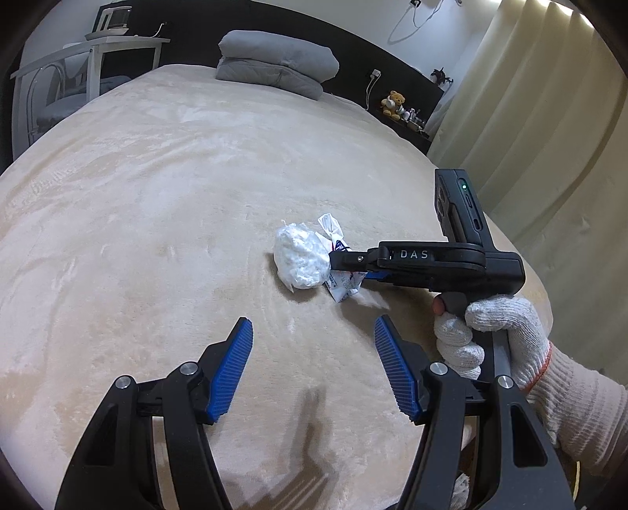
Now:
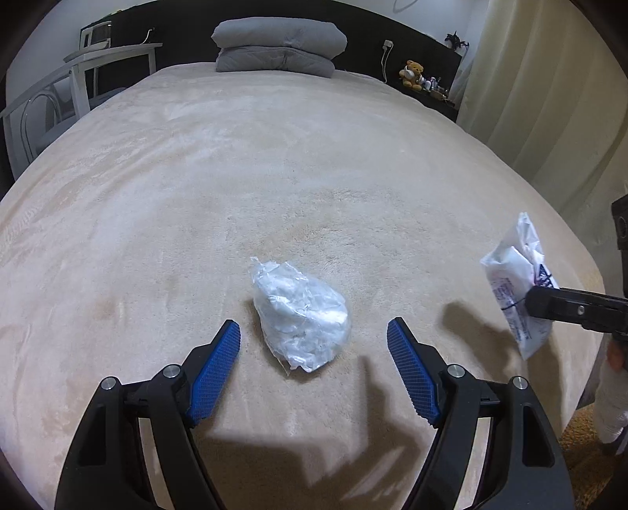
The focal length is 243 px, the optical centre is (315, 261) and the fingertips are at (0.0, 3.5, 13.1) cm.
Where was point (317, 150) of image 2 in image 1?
[307, 169]
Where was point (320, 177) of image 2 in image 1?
[308, 189]
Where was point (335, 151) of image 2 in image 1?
[320, 171]
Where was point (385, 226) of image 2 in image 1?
[350, 227]
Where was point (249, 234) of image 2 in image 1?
[261, 218]
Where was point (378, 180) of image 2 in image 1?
[349, 196]
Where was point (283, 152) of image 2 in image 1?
[282, 166]
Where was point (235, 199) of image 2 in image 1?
[251, 194]
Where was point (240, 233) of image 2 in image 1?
[255, 216]
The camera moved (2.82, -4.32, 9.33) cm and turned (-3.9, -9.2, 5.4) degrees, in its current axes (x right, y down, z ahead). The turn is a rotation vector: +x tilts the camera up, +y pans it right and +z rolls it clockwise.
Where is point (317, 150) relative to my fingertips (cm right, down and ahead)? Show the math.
Match in image 1: (307, 169)
Lens distortion: too large to triangulate
Estimated depth ≈ 28.5 cm
Right of the camera ≈ 0.2 cm
Down from the camera ≈ -14.2 cm
From the fingertips = (right, down, depth) − fingertips = (0.2, -14.2, 28.5) − (0.0, 3.5, 13.1) = (0.2, -17.7, 15.4) cm
Would closing now pinch that exact spot? no
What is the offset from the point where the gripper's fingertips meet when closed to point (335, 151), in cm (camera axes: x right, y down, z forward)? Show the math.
Match in image 1: (320, 171)
Lens distortion: too large to triangulate
Estimated depth ≈ 29.4 cm
Right of the camera ≈ 2.6 cm
Down from the camera ≈ -14.5 cm
From the fingertips = (right, down, depth) − fingertips = (2.6, -14.5, 29.4) − (0.0, 3.5, 13.1) = (2.6, -18.0, 16.3) cm
Would closing now pinch that exact spot? no
